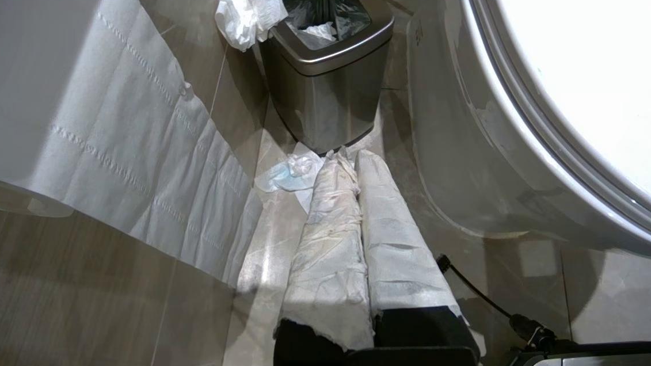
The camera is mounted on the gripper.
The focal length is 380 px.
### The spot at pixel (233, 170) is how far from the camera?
32.7 cm or so.

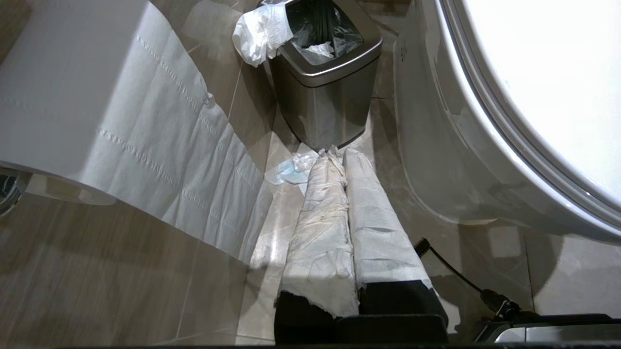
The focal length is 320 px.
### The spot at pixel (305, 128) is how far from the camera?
72.5 cm or so.

